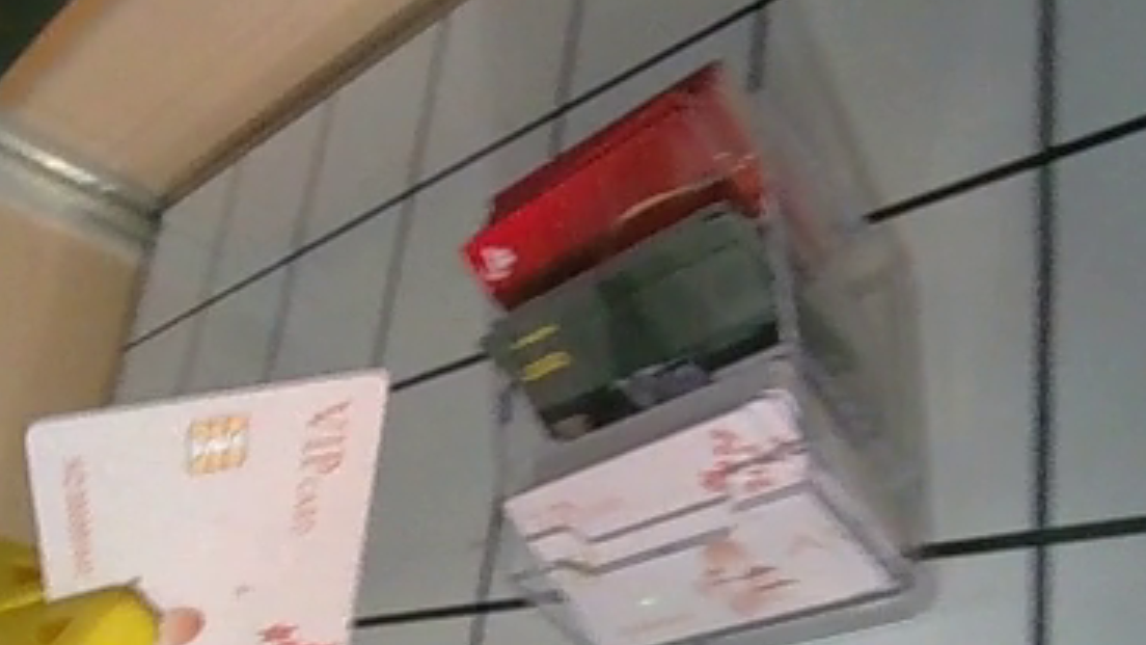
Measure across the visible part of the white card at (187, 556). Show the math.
Actual span ≈ 5.2 cm
Opposite edges: (46, 579), (366, 529)
Apparent span = √((366 − 46)² + (579 − 529)²) = 324 px
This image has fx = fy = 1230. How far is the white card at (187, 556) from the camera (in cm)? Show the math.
Distance from the camera = focal length × actual span / apparent span = 1230 × 5.2 / 324 = 19.7 cm
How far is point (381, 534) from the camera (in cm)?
47.8
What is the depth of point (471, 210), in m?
0.505
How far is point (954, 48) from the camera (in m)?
0.339
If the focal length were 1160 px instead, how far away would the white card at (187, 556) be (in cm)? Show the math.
Distance from the camera = focal length × actual span / apparent span = 1160 × 5.2 / 324 = 18.6 cm
